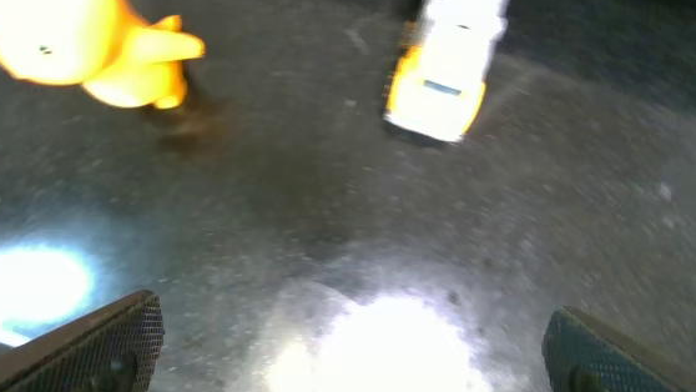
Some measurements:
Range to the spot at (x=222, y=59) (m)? 0.322
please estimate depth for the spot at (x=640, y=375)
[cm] 7.0
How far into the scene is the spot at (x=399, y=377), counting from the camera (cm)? 29.5
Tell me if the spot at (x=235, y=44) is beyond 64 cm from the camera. No.
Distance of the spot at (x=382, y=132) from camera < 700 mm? Yes.
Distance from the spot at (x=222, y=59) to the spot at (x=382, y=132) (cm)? 14.1
